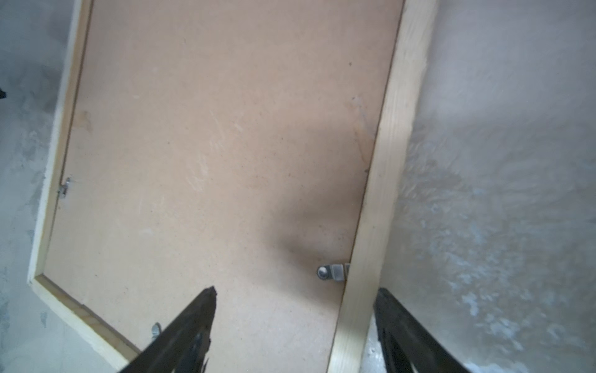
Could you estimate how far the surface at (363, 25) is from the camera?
~12.3 cm
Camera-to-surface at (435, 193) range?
~10.8 cm
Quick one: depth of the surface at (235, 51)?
~15.7 cm
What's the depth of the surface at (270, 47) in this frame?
~14.6 cm
